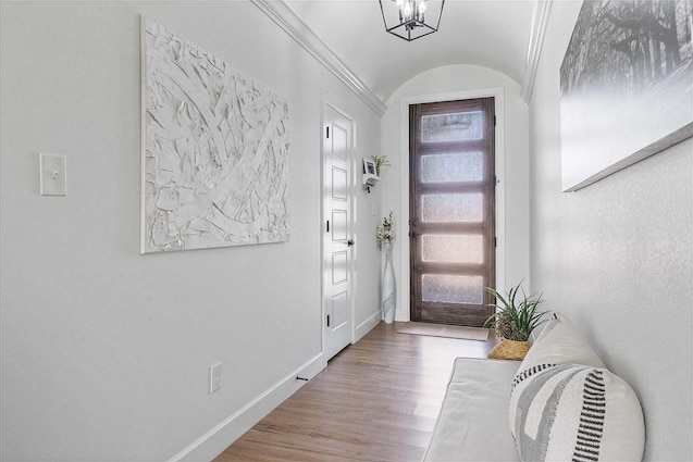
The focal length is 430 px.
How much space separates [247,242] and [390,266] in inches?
113

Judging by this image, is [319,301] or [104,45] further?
[319,301]

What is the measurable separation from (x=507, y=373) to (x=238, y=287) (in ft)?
4.48

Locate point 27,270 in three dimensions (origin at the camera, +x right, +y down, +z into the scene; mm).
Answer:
(-942, 116, 1276)

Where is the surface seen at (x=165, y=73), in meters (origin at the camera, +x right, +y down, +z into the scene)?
(-0.73, -0.64, 1.76)

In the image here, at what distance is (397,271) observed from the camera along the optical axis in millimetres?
5055

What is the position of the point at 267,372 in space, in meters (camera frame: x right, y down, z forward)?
(-0.47, 0.84, 2.55)

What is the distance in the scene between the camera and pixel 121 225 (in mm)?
1581

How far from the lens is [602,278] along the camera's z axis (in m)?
1.23

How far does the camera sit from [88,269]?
146 cm

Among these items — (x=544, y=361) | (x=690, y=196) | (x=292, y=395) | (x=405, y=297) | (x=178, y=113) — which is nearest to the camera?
(x=690, y=196)

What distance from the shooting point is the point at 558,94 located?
2.14 meters

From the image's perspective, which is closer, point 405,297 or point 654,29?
point 654,29

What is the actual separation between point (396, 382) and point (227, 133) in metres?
2.02

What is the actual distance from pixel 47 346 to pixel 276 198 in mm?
1480

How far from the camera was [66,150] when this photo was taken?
1.38 m

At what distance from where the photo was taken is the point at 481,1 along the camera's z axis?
132 inches

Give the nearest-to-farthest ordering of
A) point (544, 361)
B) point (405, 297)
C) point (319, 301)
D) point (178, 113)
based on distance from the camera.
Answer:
1. point (544, 361)
2. point (178, 113)
3. point (319, 301)
4. point (405, 297)

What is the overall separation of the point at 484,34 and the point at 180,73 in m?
3.03

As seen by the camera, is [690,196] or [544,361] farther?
[544,361]

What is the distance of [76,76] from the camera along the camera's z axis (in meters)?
1.42

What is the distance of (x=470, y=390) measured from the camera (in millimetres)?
1605

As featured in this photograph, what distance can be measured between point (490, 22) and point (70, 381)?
3.82 metres
